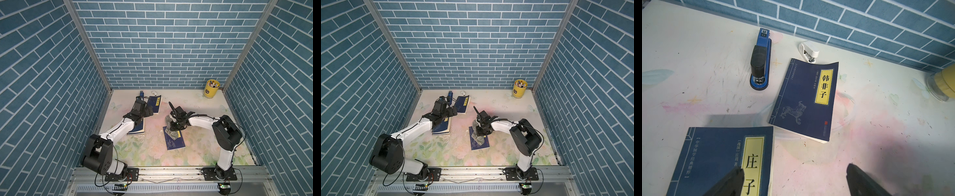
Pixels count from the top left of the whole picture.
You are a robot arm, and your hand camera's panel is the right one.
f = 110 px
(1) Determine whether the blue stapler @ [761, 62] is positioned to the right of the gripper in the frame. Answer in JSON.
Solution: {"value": false}
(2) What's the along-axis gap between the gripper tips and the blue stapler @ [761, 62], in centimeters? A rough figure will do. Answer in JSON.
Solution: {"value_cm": 16}
